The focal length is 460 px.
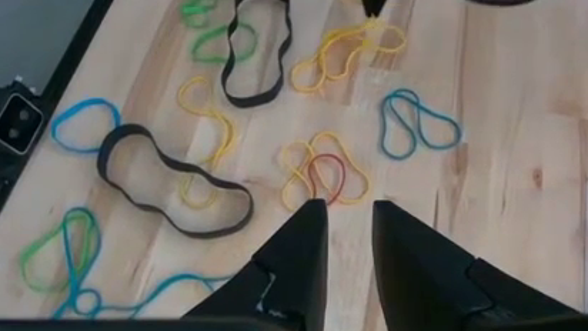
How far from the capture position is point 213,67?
0.456 metres

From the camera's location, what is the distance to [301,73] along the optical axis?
448 mm

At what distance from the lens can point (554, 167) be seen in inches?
15.49

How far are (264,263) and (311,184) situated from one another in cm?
32.6

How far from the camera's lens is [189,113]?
1.433 ft

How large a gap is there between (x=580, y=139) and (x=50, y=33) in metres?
1.638

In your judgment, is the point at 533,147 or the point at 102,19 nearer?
the point at 533,147

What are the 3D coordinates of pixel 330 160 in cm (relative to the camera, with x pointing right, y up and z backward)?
(3.2, 0.5, -40.9)

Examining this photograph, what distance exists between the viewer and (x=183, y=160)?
0.417m

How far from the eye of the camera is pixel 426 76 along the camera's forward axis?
438 mm

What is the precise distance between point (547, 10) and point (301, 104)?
0.278 m

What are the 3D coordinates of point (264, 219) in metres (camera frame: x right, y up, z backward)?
(-0.024, -0.044, -0.391)

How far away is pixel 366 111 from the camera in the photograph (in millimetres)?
427

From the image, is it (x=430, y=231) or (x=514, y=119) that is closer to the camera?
(x=430, y=231)

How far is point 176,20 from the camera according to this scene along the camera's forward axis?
1.585ft

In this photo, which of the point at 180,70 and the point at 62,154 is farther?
the point at 180,70

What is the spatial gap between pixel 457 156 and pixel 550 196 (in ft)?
0.271

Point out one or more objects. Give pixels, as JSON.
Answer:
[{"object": "yellow band", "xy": [346, 46]}]
